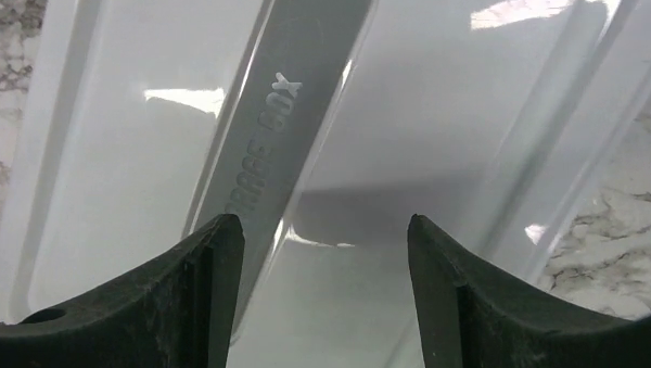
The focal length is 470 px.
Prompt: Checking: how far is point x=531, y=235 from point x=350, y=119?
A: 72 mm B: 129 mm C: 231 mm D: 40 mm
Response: A

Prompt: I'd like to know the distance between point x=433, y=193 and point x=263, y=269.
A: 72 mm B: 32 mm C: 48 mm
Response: A

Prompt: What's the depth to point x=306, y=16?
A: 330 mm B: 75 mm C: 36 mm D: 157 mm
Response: D

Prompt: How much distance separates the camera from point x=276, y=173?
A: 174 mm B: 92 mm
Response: A

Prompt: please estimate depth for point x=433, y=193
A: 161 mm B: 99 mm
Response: A

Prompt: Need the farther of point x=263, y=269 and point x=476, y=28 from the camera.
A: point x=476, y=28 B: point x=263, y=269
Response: B

